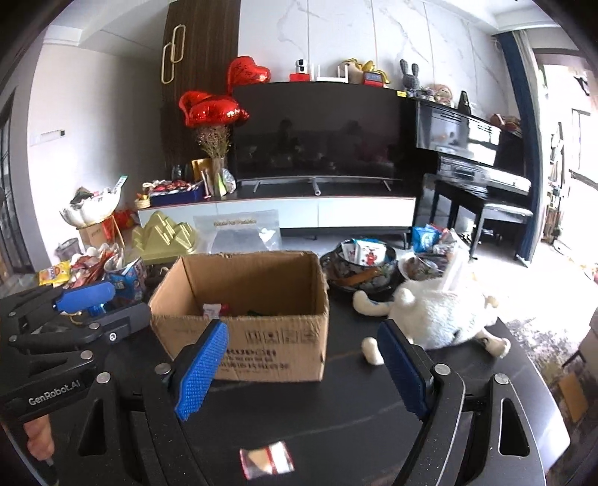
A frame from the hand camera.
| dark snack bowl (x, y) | (336, 262) |
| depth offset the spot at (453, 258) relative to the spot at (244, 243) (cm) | -17 |
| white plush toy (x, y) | (441, 318) |
